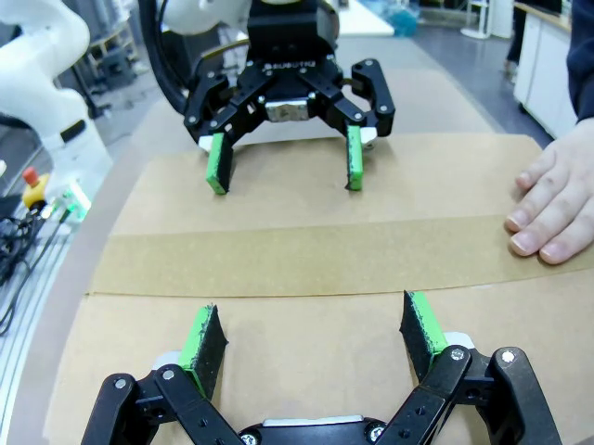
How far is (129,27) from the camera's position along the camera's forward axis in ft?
12.138

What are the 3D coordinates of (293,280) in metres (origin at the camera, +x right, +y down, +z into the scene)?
(-0.002, 0.027, 0.178)

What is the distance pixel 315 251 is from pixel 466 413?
0.382 feet

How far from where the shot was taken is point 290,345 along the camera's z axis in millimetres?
152

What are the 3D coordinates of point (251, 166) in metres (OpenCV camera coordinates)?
(-0.035, -0.047, 0.250)

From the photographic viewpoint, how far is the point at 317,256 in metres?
0.188

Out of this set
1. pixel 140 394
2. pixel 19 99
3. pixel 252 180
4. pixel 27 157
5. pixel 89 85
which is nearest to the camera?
pixel 140 394

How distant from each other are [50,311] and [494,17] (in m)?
5.342

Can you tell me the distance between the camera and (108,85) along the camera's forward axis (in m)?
3.317

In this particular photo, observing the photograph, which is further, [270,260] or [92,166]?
[92,166]

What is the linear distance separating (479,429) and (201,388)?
0.345ft

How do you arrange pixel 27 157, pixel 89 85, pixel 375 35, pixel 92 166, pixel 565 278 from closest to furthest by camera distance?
1. pixel 565 278
2. pixel 92 166
3. pixel 375 35
4. pixel 27 157
5. pixel 89 85

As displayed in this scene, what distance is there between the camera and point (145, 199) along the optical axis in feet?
0.777

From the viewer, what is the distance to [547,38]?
5.197 feet

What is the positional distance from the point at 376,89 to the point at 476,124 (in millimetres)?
337

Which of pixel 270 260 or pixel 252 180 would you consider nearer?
pixel 270 260

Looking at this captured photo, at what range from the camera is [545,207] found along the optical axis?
17.4 cm

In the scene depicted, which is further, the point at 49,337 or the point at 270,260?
the point at 49,337

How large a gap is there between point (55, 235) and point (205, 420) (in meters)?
0.689

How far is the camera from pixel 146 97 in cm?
286.8

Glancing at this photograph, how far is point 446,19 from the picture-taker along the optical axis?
4.167 meters

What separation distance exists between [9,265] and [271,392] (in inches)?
28.03

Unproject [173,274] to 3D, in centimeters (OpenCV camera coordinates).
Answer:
(-7.2, 2.6, 18.6)
